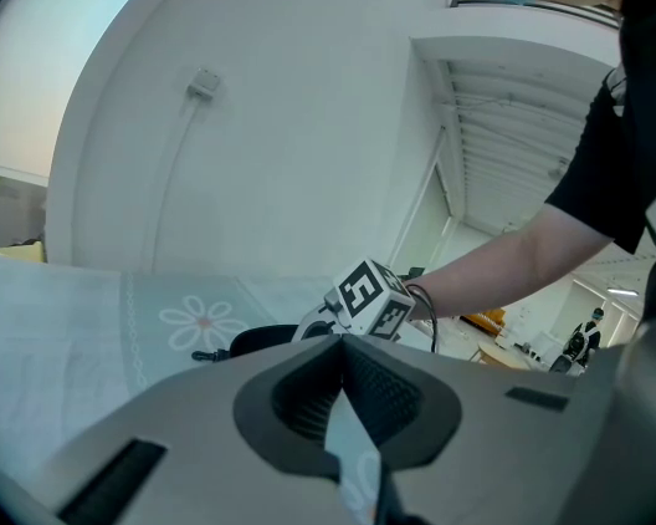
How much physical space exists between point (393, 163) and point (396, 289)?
1.223 meters

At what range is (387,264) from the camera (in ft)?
5.963

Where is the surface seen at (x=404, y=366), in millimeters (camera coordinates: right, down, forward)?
(32, 45, 72)

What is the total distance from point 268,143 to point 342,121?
38.3 centimetres

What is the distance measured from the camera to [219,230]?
0.623 metres

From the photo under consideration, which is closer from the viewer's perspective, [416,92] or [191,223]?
[191,223]

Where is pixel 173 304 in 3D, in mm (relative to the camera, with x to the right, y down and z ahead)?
(-286, 82, 298)

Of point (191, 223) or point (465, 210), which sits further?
point (465, 210)

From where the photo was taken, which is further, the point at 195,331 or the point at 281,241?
the point at 281,241

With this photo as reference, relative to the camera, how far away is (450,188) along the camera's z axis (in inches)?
98.65

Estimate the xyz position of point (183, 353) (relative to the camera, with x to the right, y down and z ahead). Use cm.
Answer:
(-20.9, 13.5, 22.6)

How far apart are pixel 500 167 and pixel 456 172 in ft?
1.895

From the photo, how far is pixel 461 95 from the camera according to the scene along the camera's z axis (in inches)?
40.22

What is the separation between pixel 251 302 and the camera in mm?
416

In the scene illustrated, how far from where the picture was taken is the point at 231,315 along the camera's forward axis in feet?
1.148

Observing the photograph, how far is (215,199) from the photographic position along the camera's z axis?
0.562m

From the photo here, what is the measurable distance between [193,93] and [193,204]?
33.3 centimetres

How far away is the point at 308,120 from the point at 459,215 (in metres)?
3.961

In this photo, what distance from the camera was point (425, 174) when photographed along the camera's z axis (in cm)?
152.4

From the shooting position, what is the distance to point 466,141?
155.7 cm

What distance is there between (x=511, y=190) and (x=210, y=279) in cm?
335.3

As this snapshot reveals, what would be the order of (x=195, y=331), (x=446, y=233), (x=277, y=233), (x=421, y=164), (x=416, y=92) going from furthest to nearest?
(x=446, y=233), (x=421, y=164), (x=416, y=92), (x=277, y=233), (x=195, y=331)

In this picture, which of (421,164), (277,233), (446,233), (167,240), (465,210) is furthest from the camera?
(446,233)
